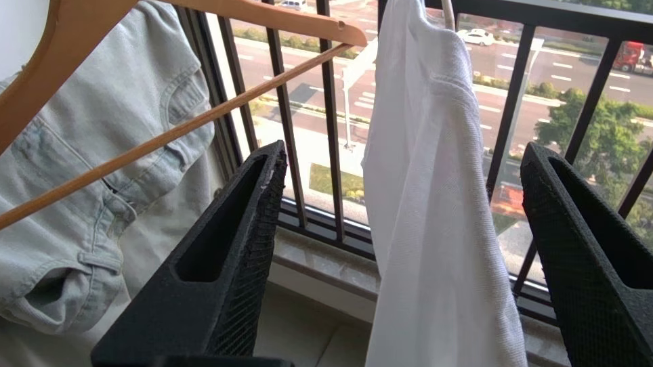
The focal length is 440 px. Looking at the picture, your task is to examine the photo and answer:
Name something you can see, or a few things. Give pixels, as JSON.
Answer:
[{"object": "pale denim garment", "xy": [67, 235]}, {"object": "shirt", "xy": [436, 208]}]

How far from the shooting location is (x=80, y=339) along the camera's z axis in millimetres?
526

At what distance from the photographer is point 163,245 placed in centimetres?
65.4

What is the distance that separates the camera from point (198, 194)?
66.8 centimetres

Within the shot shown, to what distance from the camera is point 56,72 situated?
0.271 metres

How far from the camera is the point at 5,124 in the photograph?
11.05 inches

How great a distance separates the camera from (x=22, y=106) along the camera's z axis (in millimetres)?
281
